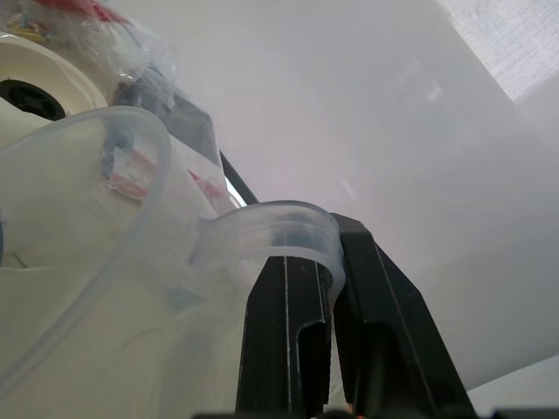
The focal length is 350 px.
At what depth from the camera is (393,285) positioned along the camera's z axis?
6.7 centimetres

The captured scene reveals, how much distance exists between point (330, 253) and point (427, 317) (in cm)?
2.2

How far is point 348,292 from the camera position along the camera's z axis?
6.7 cm

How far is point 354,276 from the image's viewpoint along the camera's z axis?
0.223ft

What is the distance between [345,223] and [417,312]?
0.030m

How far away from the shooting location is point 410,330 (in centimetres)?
6.0

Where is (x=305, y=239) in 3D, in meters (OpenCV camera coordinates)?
(0.007, 0.007, 0.076)

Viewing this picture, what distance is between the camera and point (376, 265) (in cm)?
7.1

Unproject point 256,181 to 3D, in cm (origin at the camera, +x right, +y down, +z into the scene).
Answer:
(-4.5, -6.7, 80.3)

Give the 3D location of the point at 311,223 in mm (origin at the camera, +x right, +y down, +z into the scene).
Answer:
(8, 3, 81)

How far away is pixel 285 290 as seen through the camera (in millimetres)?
65

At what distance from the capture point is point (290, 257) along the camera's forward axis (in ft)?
0.237

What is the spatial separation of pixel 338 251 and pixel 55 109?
0.936 ft

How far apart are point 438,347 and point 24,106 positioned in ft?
0.990

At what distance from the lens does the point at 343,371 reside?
6.8 cm

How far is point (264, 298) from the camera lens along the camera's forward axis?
0.065 m
